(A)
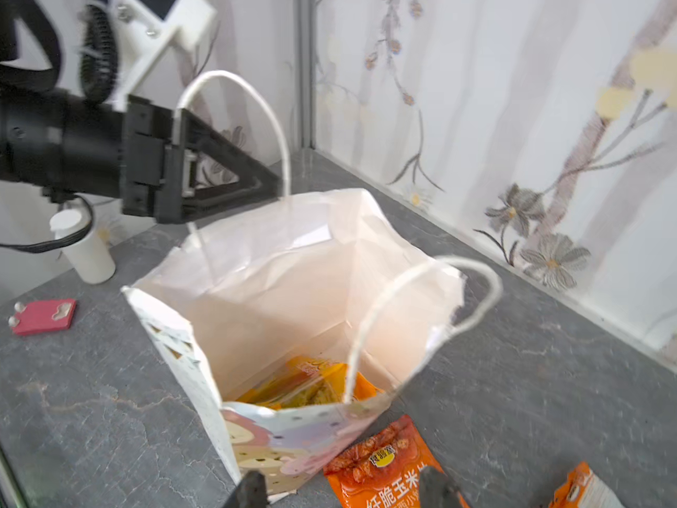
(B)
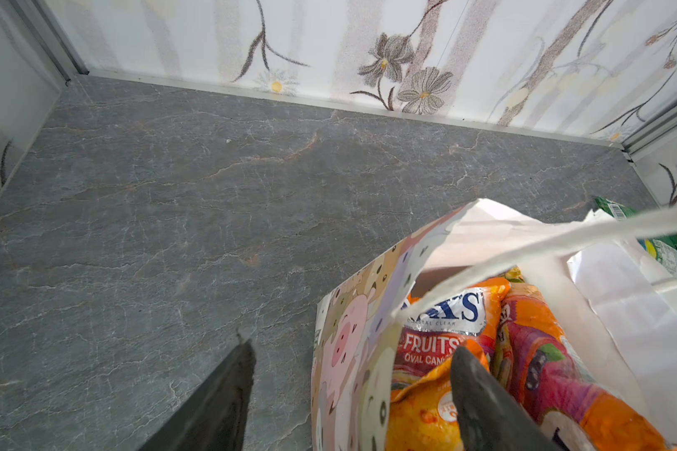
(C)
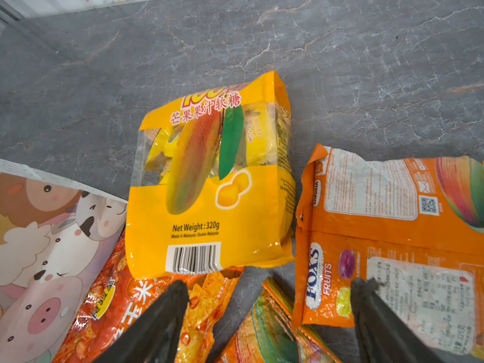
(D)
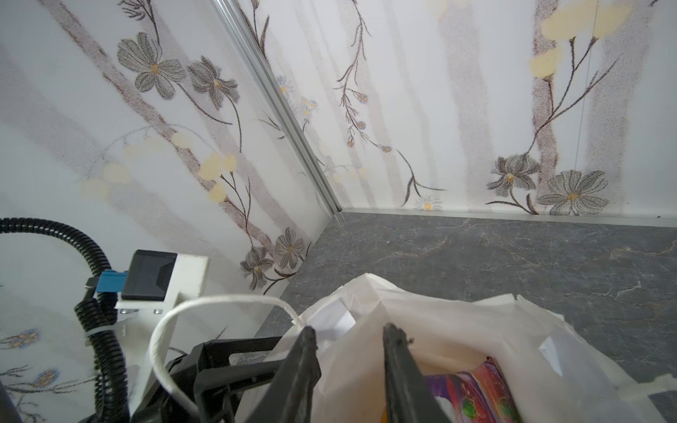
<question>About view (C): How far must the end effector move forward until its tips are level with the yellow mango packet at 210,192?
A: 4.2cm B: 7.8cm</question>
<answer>B: 7.8cm</answer>
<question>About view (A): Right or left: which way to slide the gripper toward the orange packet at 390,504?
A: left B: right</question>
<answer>B: right</answer>
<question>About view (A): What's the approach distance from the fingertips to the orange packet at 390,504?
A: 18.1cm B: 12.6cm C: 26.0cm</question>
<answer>A: 18.1cm</answer>
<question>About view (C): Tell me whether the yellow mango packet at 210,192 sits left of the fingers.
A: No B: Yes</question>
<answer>B: Yes</answer>
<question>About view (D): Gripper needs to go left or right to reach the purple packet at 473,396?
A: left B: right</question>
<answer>B: right</answer>
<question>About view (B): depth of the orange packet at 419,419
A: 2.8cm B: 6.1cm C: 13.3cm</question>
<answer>C: 13.3cm</answer>
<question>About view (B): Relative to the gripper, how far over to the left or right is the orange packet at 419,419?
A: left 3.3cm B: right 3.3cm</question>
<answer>B: right 3.3cm</answer>
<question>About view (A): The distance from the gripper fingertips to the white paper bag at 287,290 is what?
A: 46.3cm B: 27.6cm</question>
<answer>B: 27.6cm</answer>
